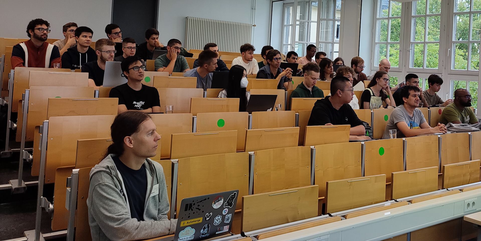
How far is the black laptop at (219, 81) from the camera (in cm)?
476.2
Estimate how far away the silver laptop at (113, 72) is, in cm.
400.8
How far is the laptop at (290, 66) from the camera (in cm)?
605.5
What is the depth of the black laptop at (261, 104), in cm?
422.7
